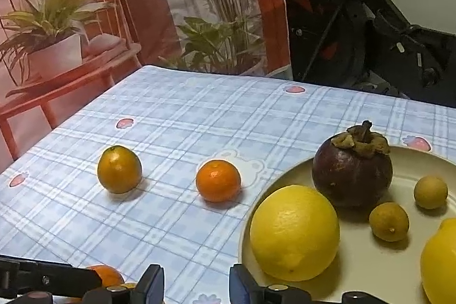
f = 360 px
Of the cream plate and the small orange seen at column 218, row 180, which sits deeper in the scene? The small orange is more distant.
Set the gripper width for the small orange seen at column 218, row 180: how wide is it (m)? Just about 0.037 m.
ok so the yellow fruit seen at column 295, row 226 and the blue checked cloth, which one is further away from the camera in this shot My answer is the blue checked cloth.
